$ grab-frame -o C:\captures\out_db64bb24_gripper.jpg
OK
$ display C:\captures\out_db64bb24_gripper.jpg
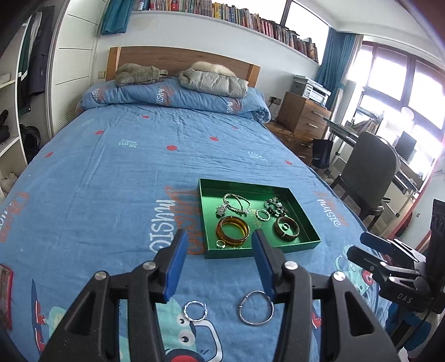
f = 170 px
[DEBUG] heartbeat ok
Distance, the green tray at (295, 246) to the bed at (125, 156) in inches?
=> 22.4 in
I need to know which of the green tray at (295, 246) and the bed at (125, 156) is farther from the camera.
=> the bed
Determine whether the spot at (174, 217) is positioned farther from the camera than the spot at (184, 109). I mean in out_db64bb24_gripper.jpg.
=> no
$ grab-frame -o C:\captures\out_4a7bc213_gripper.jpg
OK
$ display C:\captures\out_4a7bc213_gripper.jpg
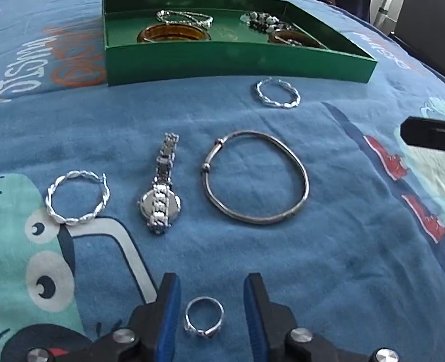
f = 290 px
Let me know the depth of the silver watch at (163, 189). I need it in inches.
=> 6.4 in
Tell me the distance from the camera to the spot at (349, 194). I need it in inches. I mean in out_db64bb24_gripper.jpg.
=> 39.2 in
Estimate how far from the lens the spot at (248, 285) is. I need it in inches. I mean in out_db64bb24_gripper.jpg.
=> 11.2 in
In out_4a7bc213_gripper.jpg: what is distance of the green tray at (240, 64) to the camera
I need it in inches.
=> 9.6 in
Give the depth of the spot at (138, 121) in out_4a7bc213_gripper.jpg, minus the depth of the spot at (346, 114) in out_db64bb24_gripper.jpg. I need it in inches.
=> -54.4 in
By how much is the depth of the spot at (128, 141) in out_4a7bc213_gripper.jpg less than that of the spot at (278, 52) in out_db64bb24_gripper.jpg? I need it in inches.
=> 48.2 in
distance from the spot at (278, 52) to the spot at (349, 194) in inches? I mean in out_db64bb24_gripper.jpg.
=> 64.9 in
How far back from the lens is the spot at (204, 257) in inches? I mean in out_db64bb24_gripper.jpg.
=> 12.2 in
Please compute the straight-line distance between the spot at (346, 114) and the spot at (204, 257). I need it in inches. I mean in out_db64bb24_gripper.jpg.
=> 91.2 in
